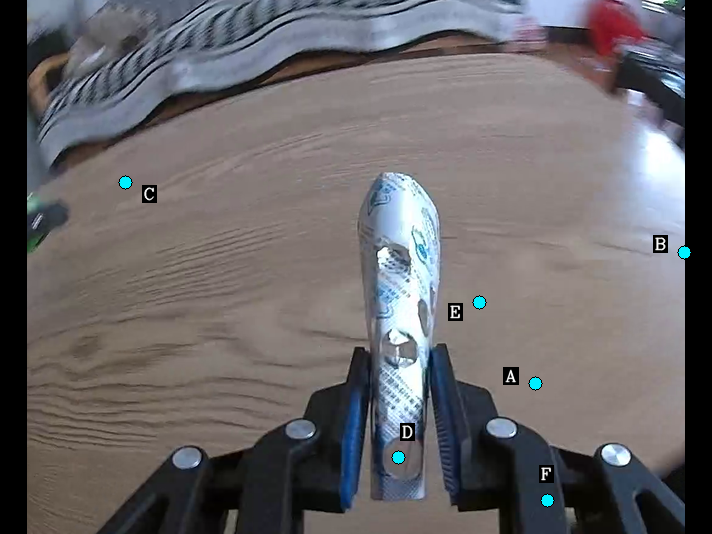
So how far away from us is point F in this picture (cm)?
5.1cm
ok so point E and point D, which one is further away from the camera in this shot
point E
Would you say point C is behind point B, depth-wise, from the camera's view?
yes
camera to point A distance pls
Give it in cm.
16.9cm
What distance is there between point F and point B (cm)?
25.6cm
